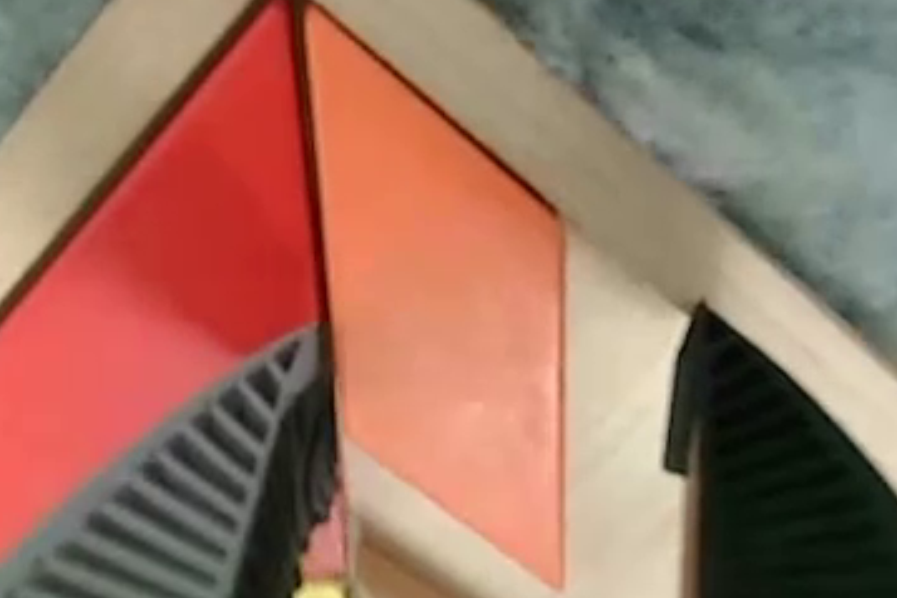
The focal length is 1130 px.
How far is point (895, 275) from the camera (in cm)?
13.0
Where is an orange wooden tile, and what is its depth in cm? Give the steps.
Pixel: (445, 252)
Edges: (331, 305), (561, 285)
Apparent size = √((561 − 331)² + (305 − 285)²) = 231 px
True size ≈ 2.5 cm
Depth = focal length × true size / apparent size = 1130 × 2.5 / 231 = 12.2 cm
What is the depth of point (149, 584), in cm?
8.8
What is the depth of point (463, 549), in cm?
14.0
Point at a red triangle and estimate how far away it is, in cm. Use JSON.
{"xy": [189, 270], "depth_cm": 11.8}
